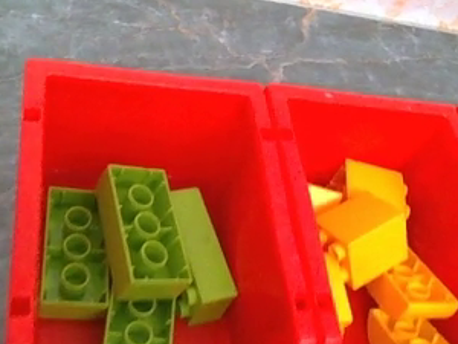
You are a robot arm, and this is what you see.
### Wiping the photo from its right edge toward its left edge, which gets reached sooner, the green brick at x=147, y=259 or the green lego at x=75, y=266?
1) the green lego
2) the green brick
2

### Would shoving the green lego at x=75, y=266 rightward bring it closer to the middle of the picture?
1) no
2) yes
2

